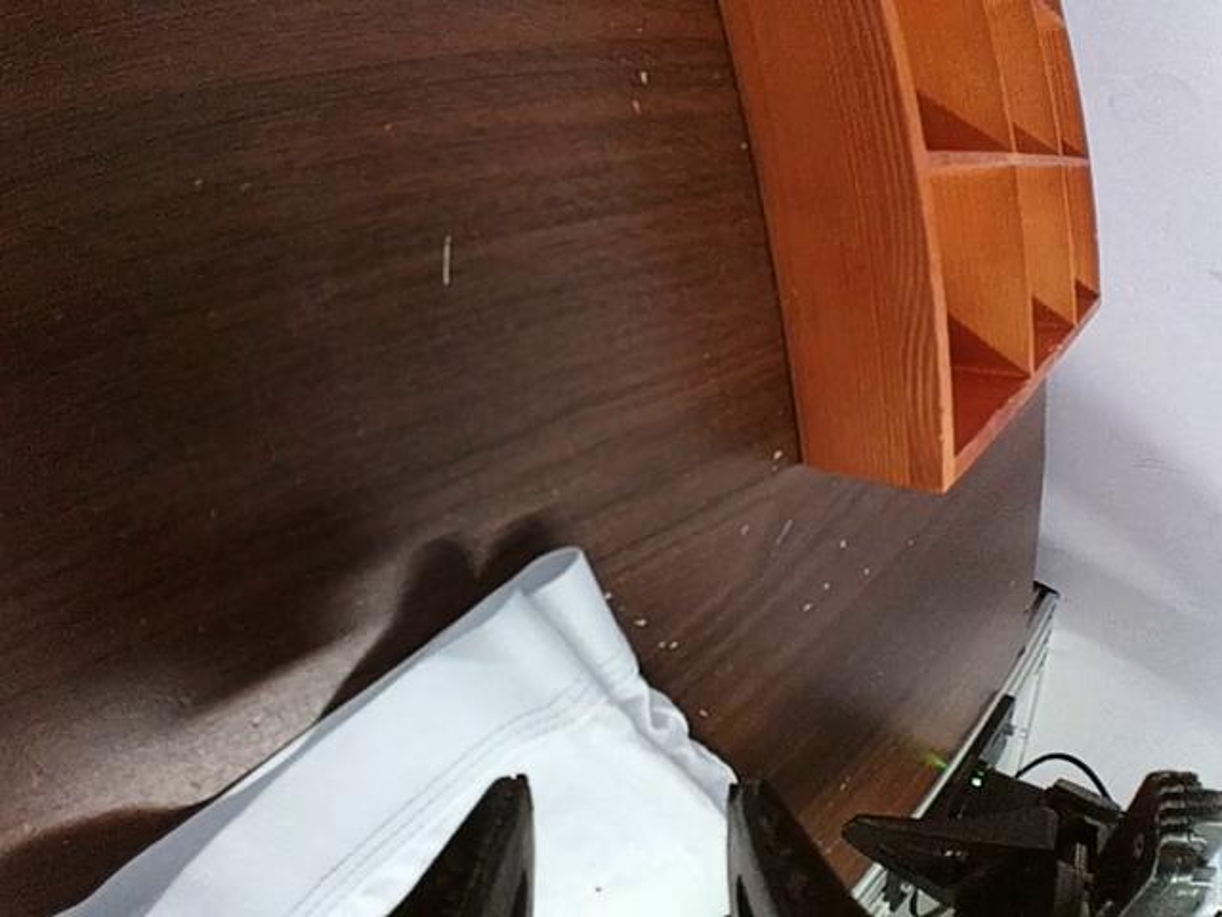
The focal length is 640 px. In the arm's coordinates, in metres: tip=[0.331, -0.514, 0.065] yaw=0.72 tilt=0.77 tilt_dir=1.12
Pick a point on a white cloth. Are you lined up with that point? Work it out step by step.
White cloth: at (531, 688)
Going straight down, the gripper lands at: (496, 705)
Gap right in the image: about 0.008 m
Gap up in the image: about 0.002 m
Image right, in the arm's axes = (cos(yaw), sin(yaw)) = (cos(0.72), sin(0.72)) = (0.752, 0.659)
Image up, in the arm's axes = (-sin(yaw), cos(yaw)) = (-0.659, 0.752)
Move = gap right * image right + gap up * image up = 0.008 * (0.752, 0.659) + 0.002 * (-0.659, 0.752) = (0.005, 0.007) m
New position = tip + move = (0.331, -0.514) + (0.005, 0.007) = (0.336, -0.507) m
Length of the move = sqrt(0.005^2 + 0.007^2) = 0.009 m
Lined up (within 0.02 m)? 0.009 < 0.02, so yes
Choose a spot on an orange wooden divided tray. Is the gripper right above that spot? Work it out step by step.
Orange wooden divided tray: at (919, 134)
Going straight down, the gripper lands at: (496, 705)
Gap right in the image: about 0.088 m
Gap up in the image: about 0.126 m
Image right, in the arm's axes = (cos(yaw), sin(yaw)) = (cos(0.72), sin(0.72)) = (0.752, 0.659)
Image up, in the arm's axes = (-sin(yaw), cos(yaw)) = (-0.659, 0.752)
Move = gap right * image right + gap up * image up = 0.088 * (0.752, 0.659) + 0.126 * (-0.659, 0.752) = (-0.017, 0.153) m
New position = tip + move = (0.331, -0.514) + (-0.017, 0.153) = (0.314, -0.361) m
Length of the move = sqrt((-0.017)^2 + 0.153^2) = 0.154 m
Lined up (within 0.02 m)? 0.154 >= 0.02, so no
